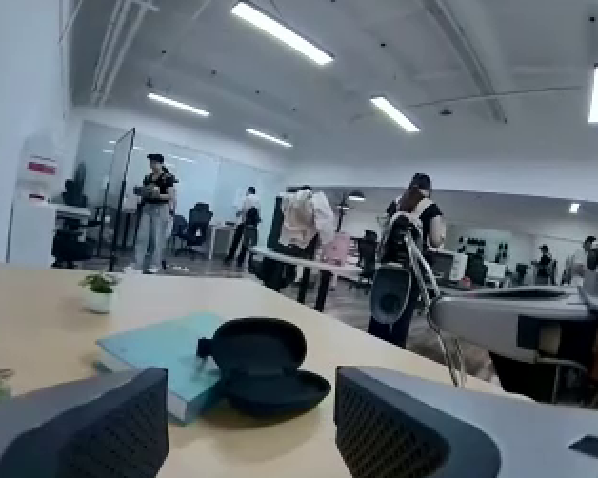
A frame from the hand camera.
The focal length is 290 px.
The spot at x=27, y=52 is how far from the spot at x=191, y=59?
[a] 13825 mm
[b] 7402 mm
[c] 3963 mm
[c]
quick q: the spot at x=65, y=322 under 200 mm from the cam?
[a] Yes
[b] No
[b]
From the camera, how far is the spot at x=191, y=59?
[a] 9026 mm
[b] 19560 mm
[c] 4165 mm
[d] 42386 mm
[c]
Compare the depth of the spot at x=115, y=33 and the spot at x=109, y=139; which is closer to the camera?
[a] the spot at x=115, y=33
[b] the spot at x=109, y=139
[a]
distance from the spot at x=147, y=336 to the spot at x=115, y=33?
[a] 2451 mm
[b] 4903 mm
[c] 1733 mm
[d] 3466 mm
[d]
